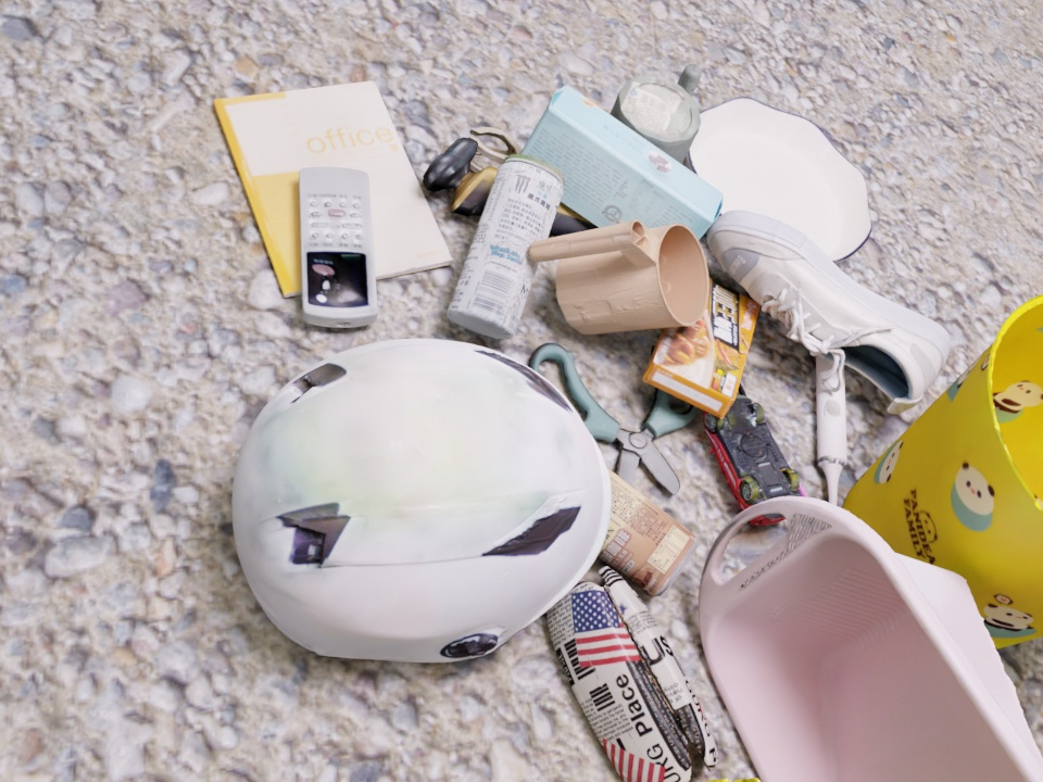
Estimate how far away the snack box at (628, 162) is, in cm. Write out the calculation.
Edge pixels: (537, 122), (702, 236)
Real size ≈ 17.6 cm
Size in the image = √((702 − 537)² + (236 − 122)²) = 201 px
Focal length ≈ 1000 px
Distance from the camera = focal length × real size / size in the image = 1000 × 17.6 / 201 = 87.6 cm
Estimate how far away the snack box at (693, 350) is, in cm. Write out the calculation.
Edge pixels: (730, 290), (682, 401)
Real size ≈ 10.5 cm
Size in the image = √((730 − 682)² + (401 − 290)²) = 121 px
Distance from the camera = focal length × real size / size in the image = 1000 × 10.5 / 121 = 86.8 cm
